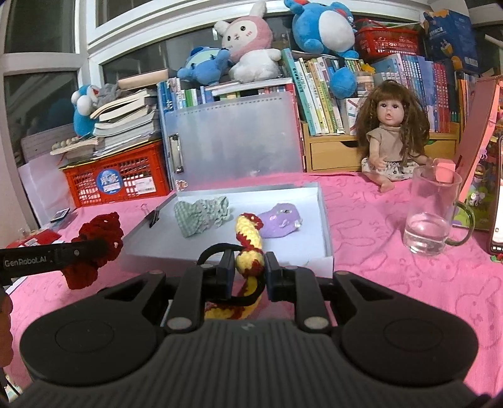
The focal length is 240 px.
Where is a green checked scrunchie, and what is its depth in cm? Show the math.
Pixel: (201, 213)
Edges: (176, 221), (228, 205)
Size in pixels = √((228 - 176)² + (221 - 205)²) = 54 px
Actual size ≈ 9.0 cm
Depth = focal length · actual size / size in pixels = 240 · 9.0 / 54 = 40.0 cm
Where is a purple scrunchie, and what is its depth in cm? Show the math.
Pixel: (279, 220)
Edges: (272, 208), (285, 236)
Size in pixels = √((285 - 272)² + (236 - 208)²) = 31 px
Actual size ≈ 4.5 cm
Depth = focal length · actual size / size in pixels = 240 · 4.5 / 31 = 34.8 cm
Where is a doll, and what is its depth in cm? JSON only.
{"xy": [391, 135], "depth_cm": 44.8}
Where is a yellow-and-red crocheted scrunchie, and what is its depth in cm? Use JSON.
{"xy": [250, 238], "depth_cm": 14.9}
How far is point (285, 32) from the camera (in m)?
0.632
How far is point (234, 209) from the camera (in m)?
0.443
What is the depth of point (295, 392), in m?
0.033
